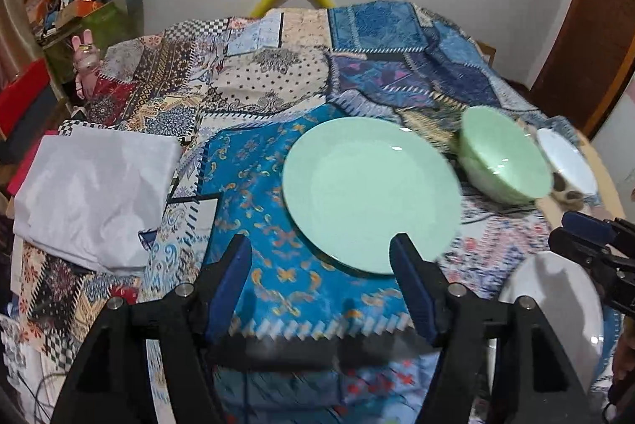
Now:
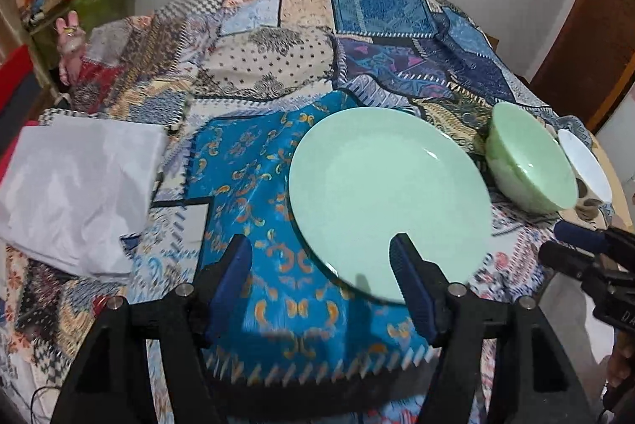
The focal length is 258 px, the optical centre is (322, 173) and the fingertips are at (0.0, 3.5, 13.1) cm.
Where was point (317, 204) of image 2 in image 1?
[306, 195]
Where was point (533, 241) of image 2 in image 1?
[503, 228]
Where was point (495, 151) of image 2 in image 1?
[464, 150]
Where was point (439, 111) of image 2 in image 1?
[418, 118]
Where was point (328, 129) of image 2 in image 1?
[317, 135]
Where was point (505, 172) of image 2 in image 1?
[475, 168]
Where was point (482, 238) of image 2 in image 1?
[450, 225]
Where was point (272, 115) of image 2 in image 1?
[271, 126]
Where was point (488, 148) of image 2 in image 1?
[461, 148]
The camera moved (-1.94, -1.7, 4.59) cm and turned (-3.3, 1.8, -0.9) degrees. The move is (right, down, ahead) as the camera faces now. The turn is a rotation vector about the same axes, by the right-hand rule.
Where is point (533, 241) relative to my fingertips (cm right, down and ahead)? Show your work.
Same point in image 1: (503, 228)
Lens distortion: too large to triangulate
Estimated depth: about 17.8 cm
Right of the camera: about 20.1 cm
Down from the camera: about 6.5 cm
From the fingertips = (right, down, depth) - fingertips = (20.1, 6.5, 17.8) - (0.0, 3.5, 13.1) = (20.1, 3.0, 4.7) cm
Between the fingers? no
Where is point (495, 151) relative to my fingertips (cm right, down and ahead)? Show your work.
Same point in image 1: (464, 150)
Lens distortion: too large to triangulate
Estimated depth: about 20.7 cm
Right of the camera: about 16.6 cm
Down from the camera: about -2.0 cm
From the fingertips = (right, down, depth) - fingertips = (16.6, -2.0, 20.7) - (0.0, 3.5, 13.1) = (16.6, -5.5, 7.6) cm
Between the fingers? no
